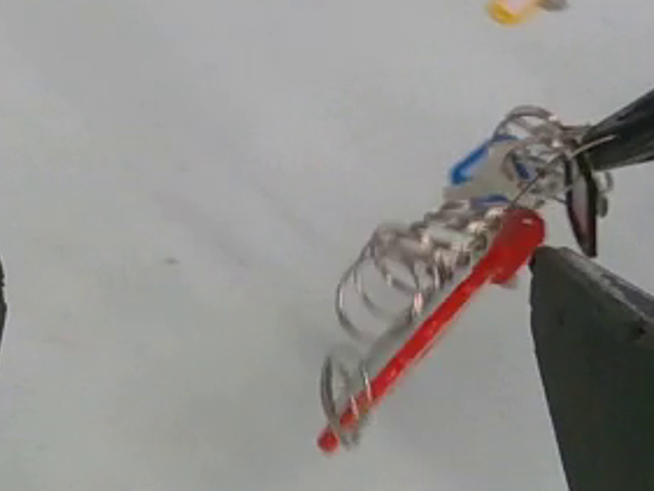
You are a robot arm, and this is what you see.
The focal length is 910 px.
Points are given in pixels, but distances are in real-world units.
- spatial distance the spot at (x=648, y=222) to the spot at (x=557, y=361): 43.4 cm
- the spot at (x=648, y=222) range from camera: 54.7 cm
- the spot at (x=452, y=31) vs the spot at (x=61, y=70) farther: The spot at (x=452, y=31)
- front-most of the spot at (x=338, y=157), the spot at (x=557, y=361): The spot at (x=557, y=361)
